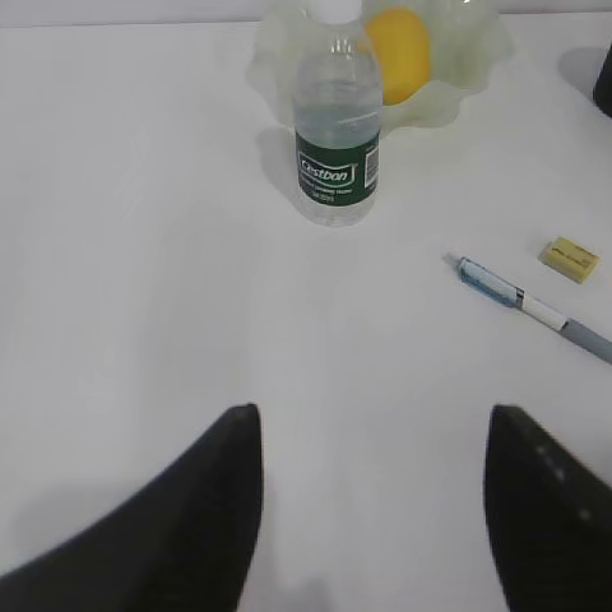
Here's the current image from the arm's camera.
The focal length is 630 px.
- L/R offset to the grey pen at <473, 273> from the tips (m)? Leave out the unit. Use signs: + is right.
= 0.077
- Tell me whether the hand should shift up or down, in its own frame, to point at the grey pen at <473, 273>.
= down
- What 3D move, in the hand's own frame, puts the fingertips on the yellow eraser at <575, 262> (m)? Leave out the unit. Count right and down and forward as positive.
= [0.149, 0.073, 0.319]
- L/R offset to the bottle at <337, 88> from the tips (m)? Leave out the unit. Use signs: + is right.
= -0.017
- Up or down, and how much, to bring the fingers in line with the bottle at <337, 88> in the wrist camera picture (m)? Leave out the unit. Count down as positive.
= -0.045
